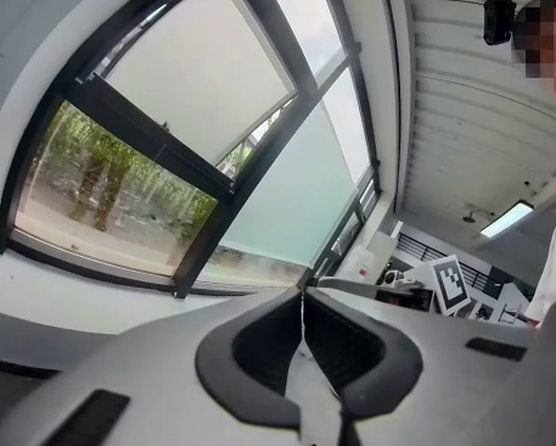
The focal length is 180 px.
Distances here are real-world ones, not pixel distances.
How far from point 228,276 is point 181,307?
53.2cm

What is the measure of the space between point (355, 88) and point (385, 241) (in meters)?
2.40

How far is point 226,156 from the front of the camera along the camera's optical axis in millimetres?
1109

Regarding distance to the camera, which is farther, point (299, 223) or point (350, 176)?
point (350, 176)

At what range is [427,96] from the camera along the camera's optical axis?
3.944 ft

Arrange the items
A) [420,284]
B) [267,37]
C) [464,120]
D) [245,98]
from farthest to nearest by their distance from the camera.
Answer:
1. [464,120]
2. [245,98]
3. [267,37]
4. [420,284]

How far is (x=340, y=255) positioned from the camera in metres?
2.96

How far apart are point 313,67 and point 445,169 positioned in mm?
2286

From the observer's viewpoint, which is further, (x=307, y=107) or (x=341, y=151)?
(x=341, y=151)

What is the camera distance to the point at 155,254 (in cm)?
98.1

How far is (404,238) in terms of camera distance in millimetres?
3685

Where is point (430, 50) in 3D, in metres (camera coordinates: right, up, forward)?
(1.217, 1.390, 0.796)

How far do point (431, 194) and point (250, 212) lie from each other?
3.16 m

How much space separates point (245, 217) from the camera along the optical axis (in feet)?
4.00

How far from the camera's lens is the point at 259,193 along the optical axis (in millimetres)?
1221

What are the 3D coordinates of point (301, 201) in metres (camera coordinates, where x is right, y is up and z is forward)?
(0.203, 0.187, 1.601)

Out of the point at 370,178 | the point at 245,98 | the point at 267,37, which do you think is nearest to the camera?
the point at 267,37

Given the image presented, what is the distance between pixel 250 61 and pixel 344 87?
3.131 ft

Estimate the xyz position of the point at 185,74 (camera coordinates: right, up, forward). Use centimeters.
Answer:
(-48.3, 71.0, 70.0)

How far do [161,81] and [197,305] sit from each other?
1.23 metres

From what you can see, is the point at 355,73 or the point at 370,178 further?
the point at 370,178

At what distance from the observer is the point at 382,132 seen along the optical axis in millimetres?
1779

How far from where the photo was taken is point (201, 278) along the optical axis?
120.0 cm
